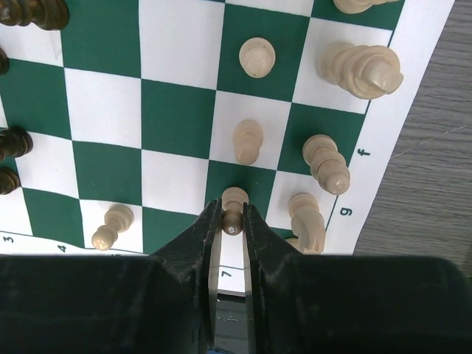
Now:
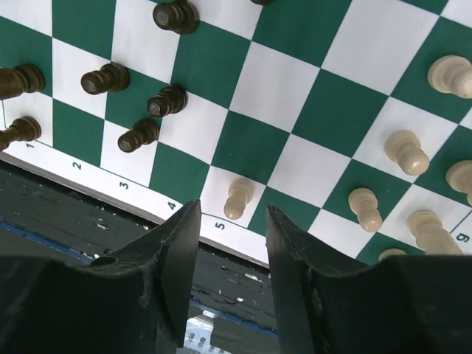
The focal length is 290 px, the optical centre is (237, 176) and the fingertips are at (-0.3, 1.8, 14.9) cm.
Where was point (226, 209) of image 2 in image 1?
[94, 240]
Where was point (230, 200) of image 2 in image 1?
[99, 231]
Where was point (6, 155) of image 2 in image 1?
out of view
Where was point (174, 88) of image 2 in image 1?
[10, 132]
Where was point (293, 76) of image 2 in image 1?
[119, 92]
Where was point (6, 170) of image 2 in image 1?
out of view
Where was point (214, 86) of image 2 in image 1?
[50, 120]
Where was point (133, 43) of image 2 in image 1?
out of view
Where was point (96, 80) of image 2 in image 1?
out of view
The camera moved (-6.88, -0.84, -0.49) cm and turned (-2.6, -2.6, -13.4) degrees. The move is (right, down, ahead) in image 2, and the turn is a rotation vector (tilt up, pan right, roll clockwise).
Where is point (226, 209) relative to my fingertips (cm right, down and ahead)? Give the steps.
In image 1: (94, 240)
Lens distortion: small
Corrected for the turn = (94, 240) rotated by (2.6, 2.6, 13.4) degrees = (102, 193)
Shift in x = 102 - 226 = -124 px
Pixels from centre = 102 - 237 = -135 px
Depth = (focal length × move right - pixels from centre × move ahead) / shift = (290 × (-6.88) - (-135) × (-0.49)) / (-124) = (-1995.2 - 66.15) / (-124) = -2061.35 / (-124) = 16.6 cm
Right of the camera = (x - centre x) × depth / focal length = (226 - 237) × 16.6 / 290 = -0.6 cm
Down from the camera = (y - centre y) × depth / focal length = (209 - 176) × 16.6 / 290 = 1.9 cm
From the fingertips = (right, down, depth) - fingertips = (-0.6, 1.9, 16.6) - (-0.3, 1.8, 14.9) = (-0.3, 0.1, 1.7) cm
Would the fingertips close on that exact spot? maybe
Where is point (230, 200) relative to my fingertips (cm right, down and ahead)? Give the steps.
In image 1: (99, 231)
Lens distortion: small
Corrected for the turn = (99, 231) rotated by (2.6, 2.6, 13.4) degrees = (108, 186)
Shift in x = 108 - 230 = -122 px
Pixels from centre = 108 - 237 = -129 px
Depth = (focal length × move right - pixels from centre × move ahead) / shift = (290 × (-6.88) - (-129) × (-0.49)) / (-122) = (-1995.2 - 63.21) / (-122) = -2058.41 / (-122) = 16.9 cm
Right of the camera = (x - centre x) × depth / focal length = (230 - 237) × 16.9 / 290 = -0.4 cm
Down from the camera = (y - centre y) × depth / focal length = (200 - 176) × 16.9 / 290 = 1.4 cm
From the fingertips = (right, down, depth) - fingertips = (-0.4, 1.4, 16.9) - (-0.3, 1.8, 14.9) = (-0.1, -0.4, 2.0) cm
Would the fingertips close on that exact spot? no
